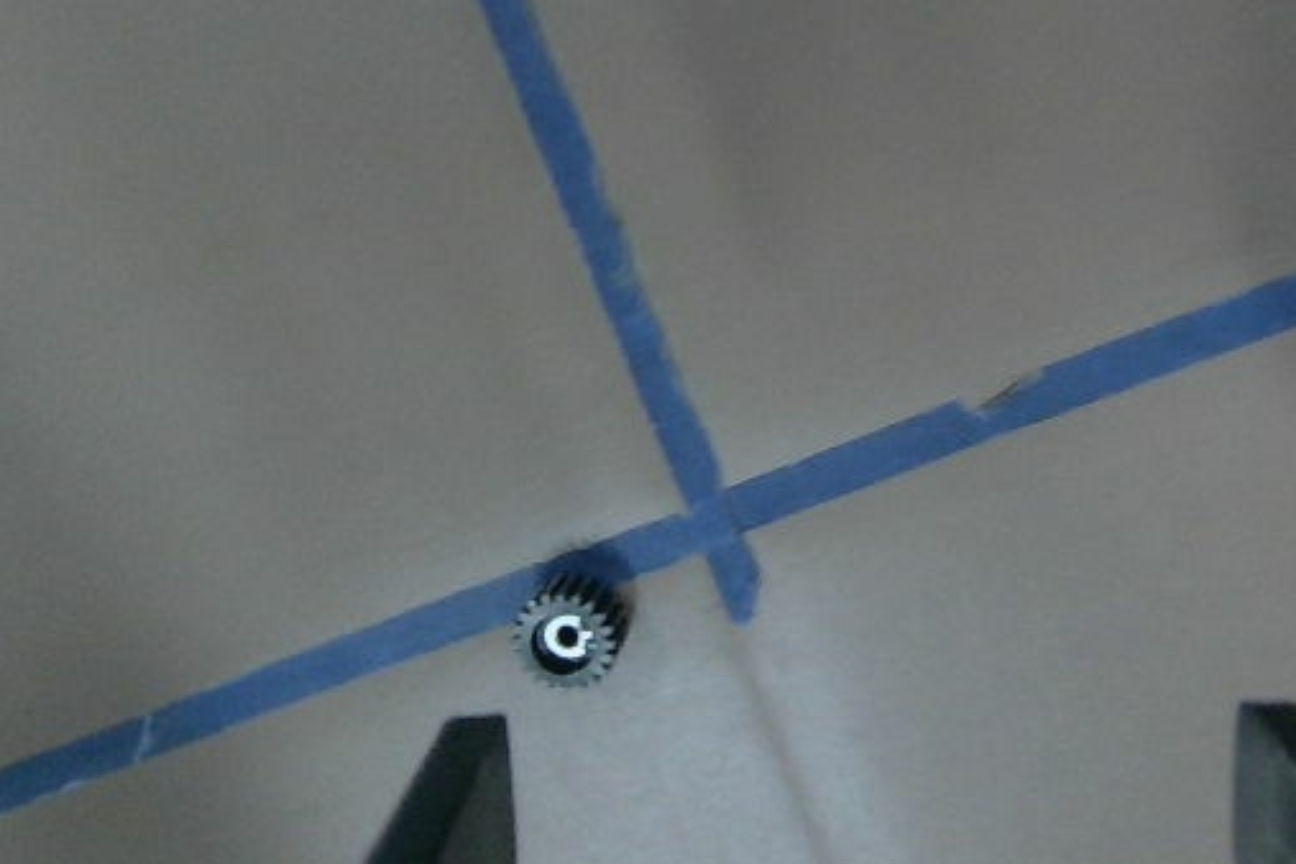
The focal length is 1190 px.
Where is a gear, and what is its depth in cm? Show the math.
Pixel: (571, 627)
Opposite edges: (534, 672), (615, 590)
Apparent size = √((615 − 534)² + (672 − 590)²) = 115 px
Real size ≈ 2.7 cm
Distance = focal length × real size / apparent size = 1190 × 2.7 / 115 = 27.9 cm
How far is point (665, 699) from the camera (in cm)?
28.2
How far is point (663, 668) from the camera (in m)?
0.281
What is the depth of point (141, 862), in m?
0.300
